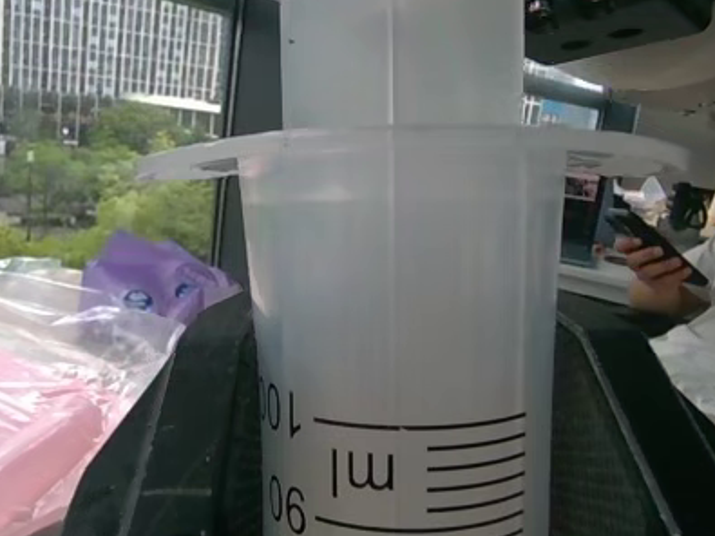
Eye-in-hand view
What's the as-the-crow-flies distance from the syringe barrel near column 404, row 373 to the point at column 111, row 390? 36.5 cm
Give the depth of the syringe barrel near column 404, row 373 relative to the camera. 7.3 cm
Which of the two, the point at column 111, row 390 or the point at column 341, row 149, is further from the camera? the point at column 111, row 390
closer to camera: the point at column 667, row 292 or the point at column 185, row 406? the point at column 185, row 406
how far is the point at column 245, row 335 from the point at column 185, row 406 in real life 1.4 cm
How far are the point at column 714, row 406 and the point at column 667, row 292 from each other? 17.2 cm
